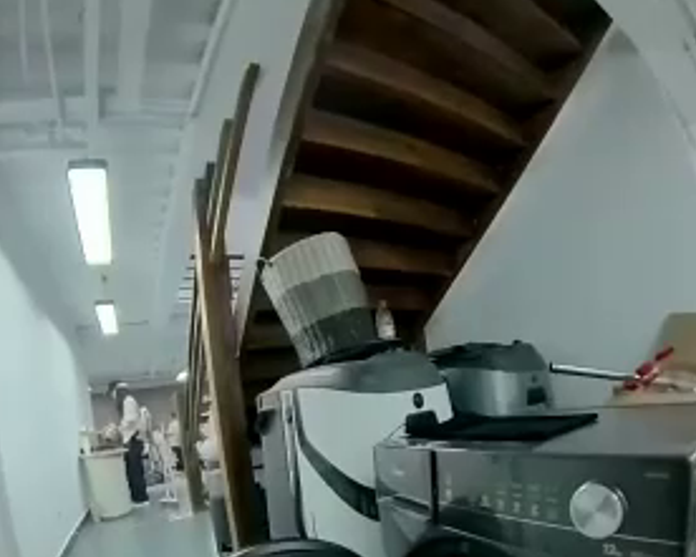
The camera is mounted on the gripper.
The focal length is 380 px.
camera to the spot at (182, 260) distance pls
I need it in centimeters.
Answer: 349.2 centimeters.
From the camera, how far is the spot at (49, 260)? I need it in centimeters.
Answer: 286.4 centimeters.
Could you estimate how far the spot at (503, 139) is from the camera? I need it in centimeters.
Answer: 190.1 centimeters.
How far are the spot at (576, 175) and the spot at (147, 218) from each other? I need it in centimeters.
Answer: 279.5 centimeters.
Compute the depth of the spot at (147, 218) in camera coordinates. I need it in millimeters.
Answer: 2835 millimeters.
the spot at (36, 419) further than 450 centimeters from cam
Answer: No.
